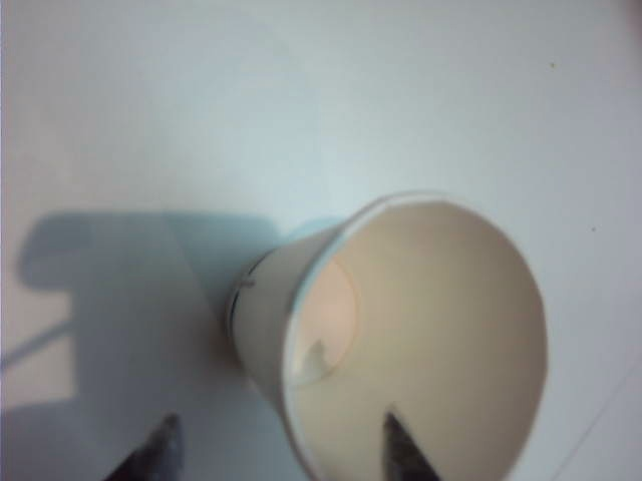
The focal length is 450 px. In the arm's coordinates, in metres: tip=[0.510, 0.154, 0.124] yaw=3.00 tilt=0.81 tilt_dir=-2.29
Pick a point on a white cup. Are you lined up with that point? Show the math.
White cup: at (417, 348)
Spot straight below the gripper: (284, 416)
Offset right in the image ≈ 0.060 m
Offset up in the image ≈ 0.007 m
Image right, in the arm's axes = (cos(yaw), sin(yaw)) = (cos(3.00), sin(3.00)) = (-0.990, 0.141)
Image up, in the arm's axes = (-sin(yaw), cos(yaw)) = (-0.141, -0.990)
Move = offset right × image right + offset up × image up = 0.060 × (-0.990, 0.141) + 0.007 × (-0.141, -0.990) = (-0.060, 0.002) m
New position = tip + move = (0.510, 0.154) + (-0.060, 0.002) = (0.450, 0.156) m
Distance to move = √((-0.060)² + 0.002²) = 0.060 m
Lined up (within 0.02 m)? 0.060 ≥ 0.02, so no
